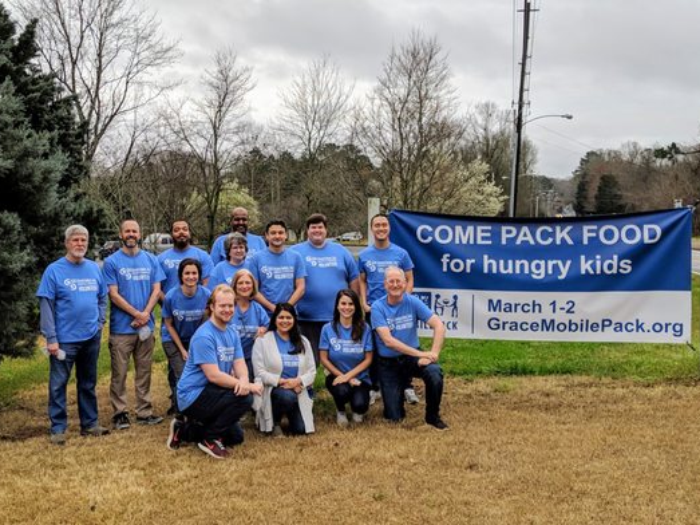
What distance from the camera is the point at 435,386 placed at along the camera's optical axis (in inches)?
228

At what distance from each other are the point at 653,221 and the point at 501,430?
119 inches

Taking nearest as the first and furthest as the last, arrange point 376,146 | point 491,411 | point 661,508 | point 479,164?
1. point 661,508
2. point 491,411
3. point 376,146
4. point 479,164

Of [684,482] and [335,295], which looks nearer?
[684,482]

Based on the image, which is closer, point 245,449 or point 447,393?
point 245,449

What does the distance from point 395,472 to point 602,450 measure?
63.8 inches

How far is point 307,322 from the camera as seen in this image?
6.47 meters

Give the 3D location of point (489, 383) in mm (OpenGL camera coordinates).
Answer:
(1548, -1346, -7589)

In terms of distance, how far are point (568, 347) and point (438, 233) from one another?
13.5ft

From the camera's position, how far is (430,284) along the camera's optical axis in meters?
7.49

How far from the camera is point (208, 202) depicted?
72.1ft

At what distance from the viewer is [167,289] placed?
21.9 feet

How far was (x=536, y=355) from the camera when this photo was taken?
9.59 metres

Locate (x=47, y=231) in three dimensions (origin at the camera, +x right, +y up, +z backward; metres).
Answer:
(-2.97, 0.31, -6.84)

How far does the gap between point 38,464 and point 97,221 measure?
407 cm

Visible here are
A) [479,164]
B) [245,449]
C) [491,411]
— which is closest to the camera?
[245,449]

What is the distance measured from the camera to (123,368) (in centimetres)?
622

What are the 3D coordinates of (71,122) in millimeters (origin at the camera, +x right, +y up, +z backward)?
(-3773, 1897, -9431)

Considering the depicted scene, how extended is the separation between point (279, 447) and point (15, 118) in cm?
370

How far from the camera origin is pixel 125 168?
21629 millimetres

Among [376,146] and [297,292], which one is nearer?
[297,292]

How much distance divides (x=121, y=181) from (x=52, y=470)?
1623 centimetres

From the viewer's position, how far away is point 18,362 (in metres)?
10.0
